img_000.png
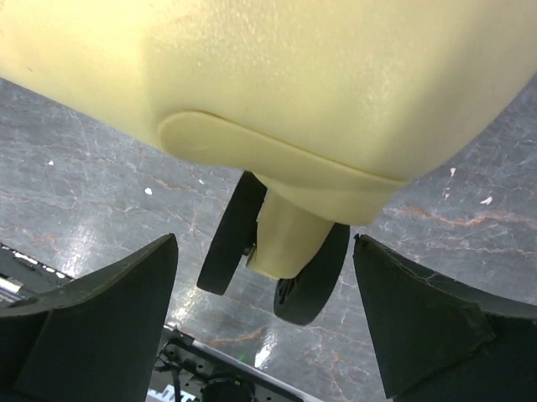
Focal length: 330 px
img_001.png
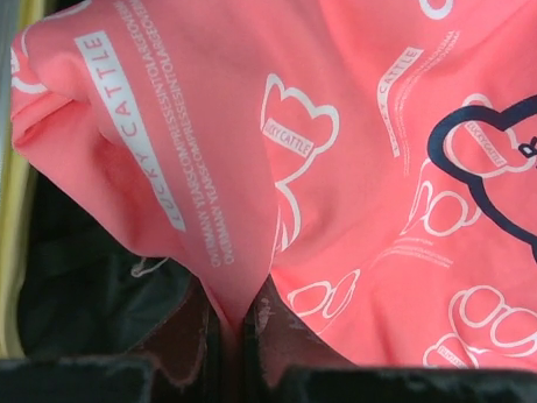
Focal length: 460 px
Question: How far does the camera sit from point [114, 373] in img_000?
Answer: 8.9 centimetres.

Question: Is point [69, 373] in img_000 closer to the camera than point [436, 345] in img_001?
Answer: Yes.

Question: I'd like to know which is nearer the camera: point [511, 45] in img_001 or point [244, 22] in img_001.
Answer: Point [244, 22] in img_001.

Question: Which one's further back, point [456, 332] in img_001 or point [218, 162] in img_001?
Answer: Point [456, 332] in img_001.

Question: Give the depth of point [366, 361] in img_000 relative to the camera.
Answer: 39.9 centimetres.

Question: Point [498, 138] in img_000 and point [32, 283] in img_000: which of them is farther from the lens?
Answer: Point [32, 283] in img_000.

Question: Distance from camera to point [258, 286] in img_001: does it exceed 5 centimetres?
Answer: Yes.

